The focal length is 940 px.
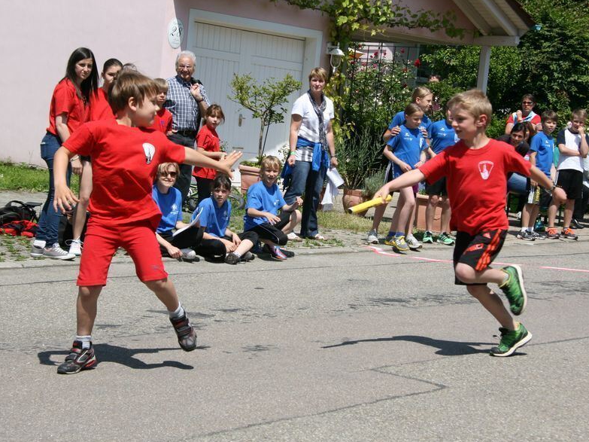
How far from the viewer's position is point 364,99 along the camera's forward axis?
18580 millimetres

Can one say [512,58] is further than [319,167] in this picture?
Yes

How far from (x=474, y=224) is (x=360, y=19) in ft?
36.3

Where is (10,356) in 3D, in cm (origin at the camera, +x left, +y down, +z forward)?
(175, 83, 570)

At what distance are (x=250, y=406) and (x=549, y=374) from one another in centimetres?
213

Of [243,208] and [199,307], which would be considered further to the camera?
[243,208]

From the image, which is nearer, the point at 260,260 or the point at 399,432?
the point at 399,432

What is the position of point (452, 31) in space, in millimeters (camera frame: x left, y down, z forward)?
(-3141, -3771, 18727)

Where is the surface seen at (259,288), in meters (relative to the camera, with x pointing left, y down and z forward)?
(0.32, 0.61, 8.52)

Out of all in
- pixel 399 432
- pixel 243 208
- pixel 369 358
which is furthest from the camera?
pixel 243 208

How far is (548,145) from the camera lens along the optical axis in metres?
13.6

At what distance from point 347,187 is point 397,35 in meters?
4.80

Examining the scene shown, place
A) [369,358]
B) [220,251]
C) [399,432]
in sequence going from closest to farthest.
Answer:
[399,432] → [369,358] → [220,251]

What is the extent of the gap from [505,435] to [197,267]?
5034 millimetres

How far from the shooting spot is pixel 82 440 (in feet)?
14.2

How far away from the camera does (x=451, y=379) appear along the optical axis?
574 cm

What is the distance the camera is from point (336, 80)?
16.6 m

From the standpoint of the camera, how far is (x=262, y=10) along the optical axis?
15.5m

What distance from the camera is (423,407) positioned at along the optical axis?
5115mm

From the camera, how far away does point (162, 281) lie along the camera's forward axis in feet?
18.8

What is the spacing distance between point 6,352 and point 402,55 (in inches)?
709

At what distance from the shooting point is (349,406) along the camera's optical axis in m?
5.04

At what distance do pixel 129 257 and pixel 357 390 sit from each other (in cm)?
464
